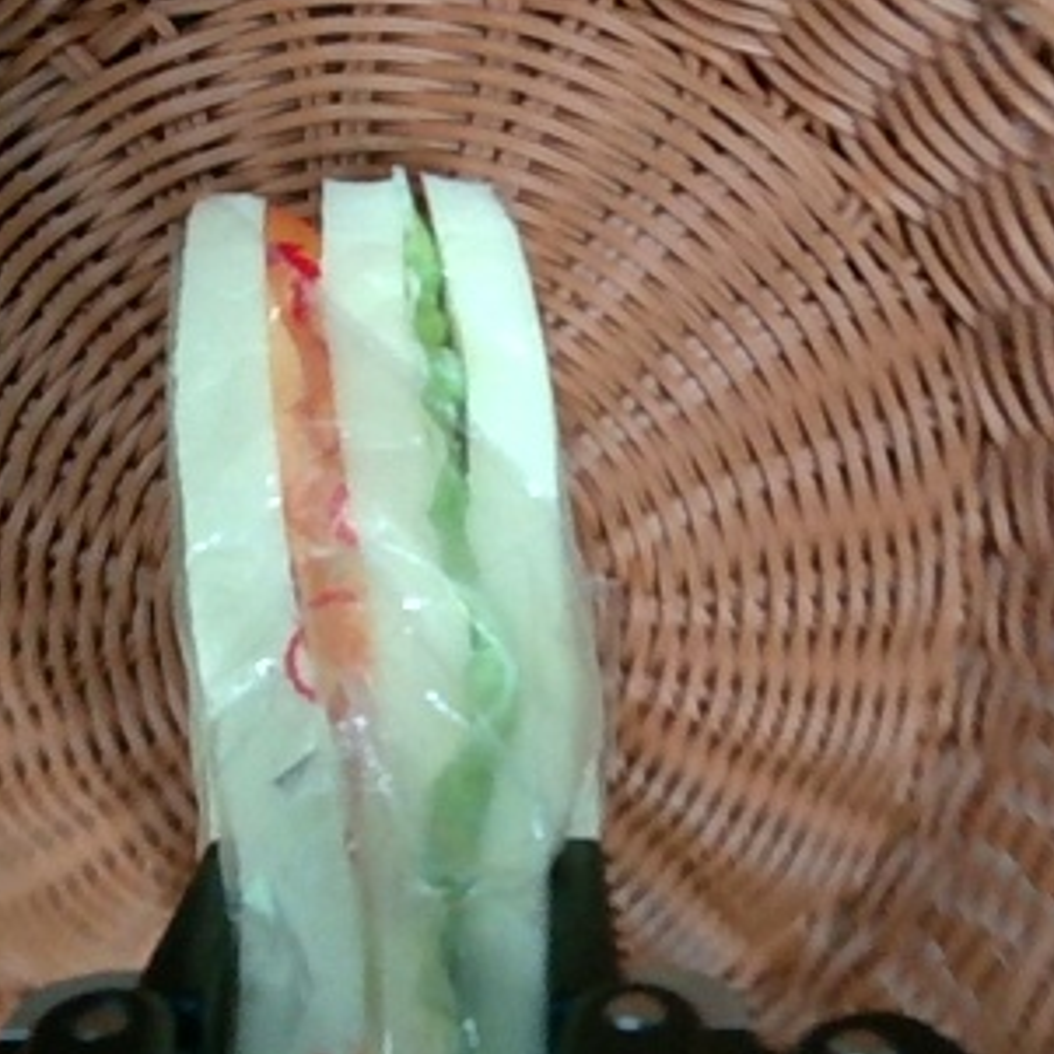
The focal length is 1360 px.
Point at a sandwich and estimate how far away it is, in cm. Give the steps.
Location: (379, 653)
Edge pixels: (190, 734), (599, 721)
Apparent size = √((599 - 190)² + (734 - 721)²) = 409 px
Real size ≈ 4.6 cm
Distance from the camera = focal length · real size / apparent size = 1360 · 4.6 / 409 = 15.3 cm
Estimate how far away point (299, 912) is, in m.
0.144
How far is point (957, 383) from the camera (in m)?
0.240
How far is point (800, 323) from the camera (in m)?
0.235
